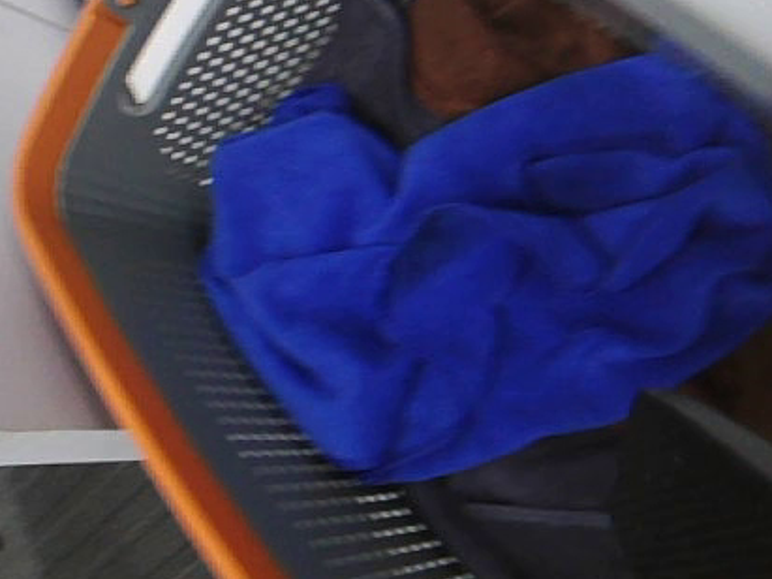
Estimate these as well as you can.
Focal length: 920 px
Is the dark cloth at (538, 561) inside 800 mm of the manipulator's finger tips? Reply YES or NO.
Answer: YES
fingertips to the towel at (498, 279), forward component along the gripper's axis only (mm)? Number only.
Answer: 294
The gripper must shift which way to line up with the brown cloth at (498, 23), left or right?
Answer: right
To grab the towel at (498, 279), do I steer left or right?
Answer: right
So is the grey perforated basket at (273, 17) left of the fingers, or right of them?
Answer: right
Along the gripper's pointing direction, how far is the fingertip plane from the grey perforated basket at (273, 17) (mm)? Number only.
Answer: 436
